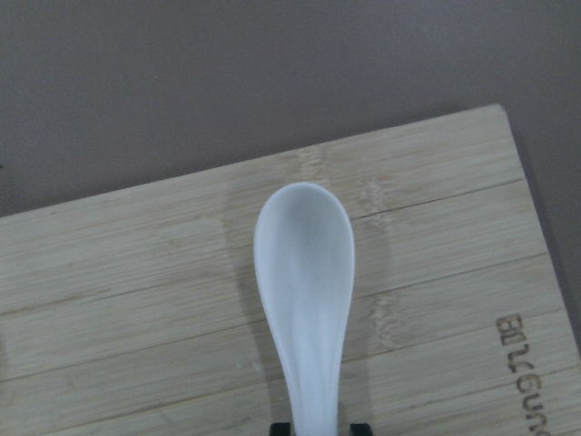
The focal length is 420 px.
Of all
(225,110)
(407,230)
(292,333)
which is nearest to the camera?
(292,333)

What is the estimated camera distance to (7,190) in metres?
0.181

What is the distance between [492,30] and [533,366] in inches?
5.76

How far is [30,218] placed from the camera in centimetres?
16.5

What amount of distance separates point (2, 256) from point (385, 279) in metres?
0.149

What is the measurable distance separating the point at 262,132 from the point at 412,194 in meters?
0.070

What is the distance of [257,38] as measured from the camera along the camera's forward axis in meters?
0.191

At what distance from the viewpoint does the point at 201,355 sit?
0.523 ft

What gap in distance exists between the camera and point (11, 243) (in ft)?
0.537

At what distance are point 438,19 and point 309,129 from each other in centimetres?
7.9

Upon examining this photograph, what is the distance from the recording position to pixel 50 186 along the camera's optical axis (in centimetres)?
18.2

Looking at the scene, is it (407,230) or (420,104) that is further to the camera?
(420,104)

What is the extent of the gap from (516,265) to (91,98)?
0.191m

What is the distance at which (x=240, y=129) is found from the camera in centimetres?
18.6

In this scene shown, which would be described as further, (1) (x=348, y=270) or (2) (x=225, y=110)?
(2) (x=225, y=110)

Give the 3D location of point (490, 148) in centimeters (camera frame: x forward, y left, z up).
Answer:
(17.1, -8.1, 2.9)

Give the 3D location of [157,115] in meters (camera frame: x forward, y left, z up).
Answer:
(0.186, 0.059, 0.046)

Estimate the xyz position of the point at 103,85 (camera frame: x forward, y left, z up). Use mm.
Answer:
(187, 83, 60)

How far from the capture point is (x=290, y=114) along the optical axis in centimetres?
18.7

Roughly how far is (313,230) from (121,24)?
131mm

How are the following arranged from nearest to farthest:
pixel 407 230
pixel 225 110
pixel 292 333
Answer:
pixel 292 333
pixel 407 230
pixel 225 110

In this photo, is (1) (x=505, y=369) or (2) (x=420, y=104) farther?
(2) (x=420, y=104)

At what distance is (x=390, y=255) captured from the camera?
0.539 ft
